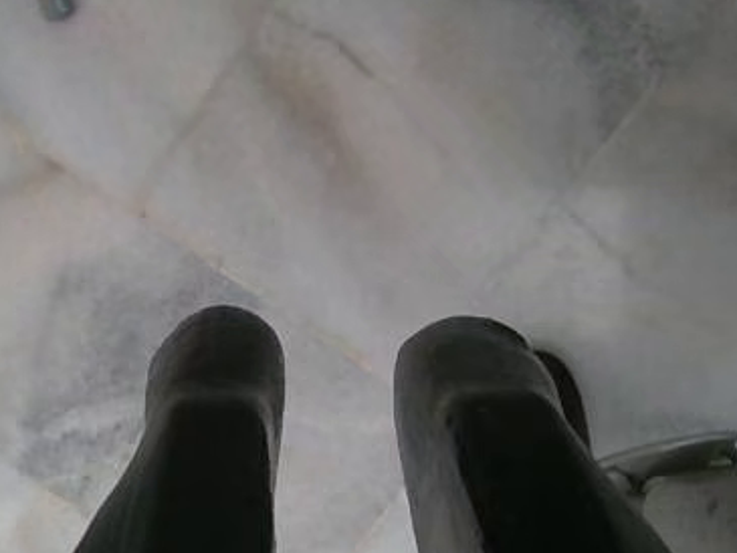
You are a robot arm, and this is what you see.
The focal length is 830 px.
depth of the surface at <574, 297>
Options: 9.9 centimeters | 18.3 centimeters | 63.2 centimeters | 34.1 centimeters
Answer: 63.2 centimeters
Looking at this photo, what's the depth of the surface at <665, 263>?
Options: 31.0 centimeters | 62.6 centimeters
Answer: 62.6 centimeters
What's the camera depth reading for the surface at <1, 220>?
Options: 65.4 centimeters | 34.1 centimeters
Answer: 65.4 centimeters
Estimate depth: the surface at <386, 17>.
Options: 62.9 centimeters | 109.3 centimeters
Answer: 62.9 centimeters
What is the depth value of the surface at <269, 253>?
Options: 94.7 centimeters | 64.2 centimeters | 139.7 centimeters | 43.5 centimeters
Answer: 64.2 centimeters
